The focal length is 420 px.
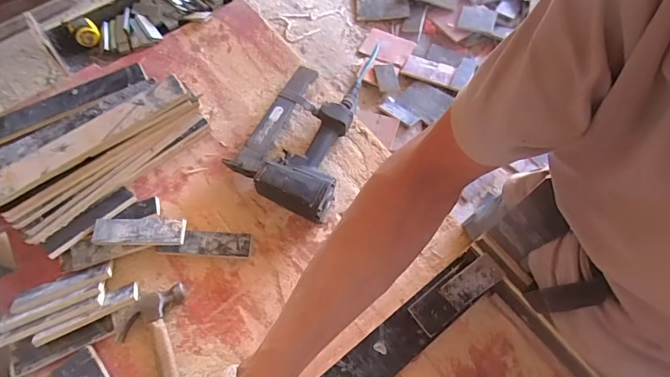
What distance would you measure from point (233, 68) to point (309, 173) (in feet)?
1.224

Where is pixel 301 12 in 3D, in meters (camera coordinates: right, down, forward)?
(-0.155, -0.809, 1.934)

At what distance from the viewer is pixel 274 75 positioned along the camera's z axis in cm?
100.4

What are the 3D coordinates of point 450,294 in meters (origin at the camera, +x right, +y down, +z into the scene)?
(0.209, 0.190, 0.759)

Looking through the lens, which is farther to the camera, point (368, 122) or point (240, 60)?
point (368, 122)

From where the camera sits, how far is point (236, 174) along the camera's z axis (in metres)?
0.883

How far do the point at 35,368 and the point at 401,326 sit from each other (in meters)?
0.638

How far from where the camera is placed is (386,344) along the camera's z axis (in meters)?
0.749

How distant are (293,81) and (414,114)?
851mm

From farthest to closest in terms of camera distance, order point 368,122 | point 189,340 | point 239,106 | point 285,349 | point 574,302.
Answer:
point 368,122
point 239,106
point 189,340
point 574,302
point 285,349

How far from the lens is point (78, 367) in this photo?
2.382 feet

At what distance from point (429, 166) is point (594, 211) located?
14.4cm

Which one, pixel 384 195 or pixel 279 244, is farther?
pixel 279 244

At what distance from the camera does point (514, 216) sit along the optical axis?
0.586m

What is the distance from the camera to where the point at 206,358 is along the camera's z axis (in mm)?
752

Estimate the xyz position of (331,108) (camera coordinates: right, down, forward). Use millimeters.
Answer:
(-7, -170, 897)

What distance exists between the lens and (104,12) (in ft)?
3.432

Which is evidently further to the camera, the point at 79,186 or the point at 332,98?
the point at 332,98

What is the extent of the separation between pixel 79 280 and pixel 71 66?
21.79 inches

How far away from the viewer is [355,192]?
0.886 metres

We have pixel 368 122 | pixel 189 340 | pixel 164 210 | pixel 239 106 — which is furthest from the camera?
pixel 368 122

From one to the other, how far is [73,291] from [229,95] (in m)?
0.509

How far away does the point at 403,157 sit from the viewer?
1.180 ft
